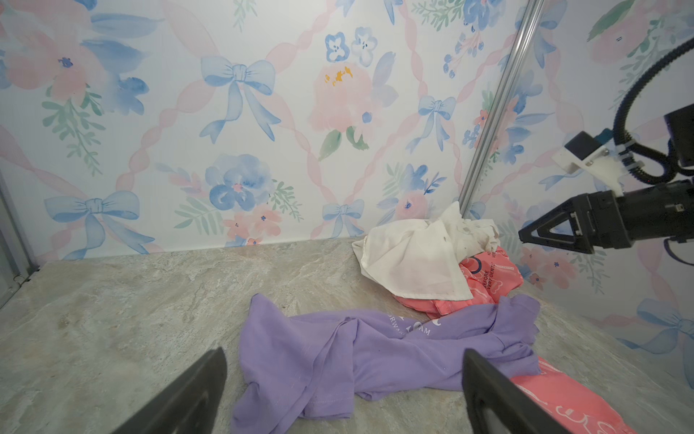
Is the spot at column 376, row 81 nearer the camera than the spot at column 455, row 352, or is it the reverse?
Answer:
the spot at column 455, row 352
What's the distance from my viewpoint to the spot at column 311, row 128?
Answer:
0.611 meters
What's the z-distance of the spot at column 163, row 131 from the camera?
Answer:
0.489 meters
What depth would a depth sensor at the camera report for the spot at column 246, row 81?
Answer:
0.516 meters
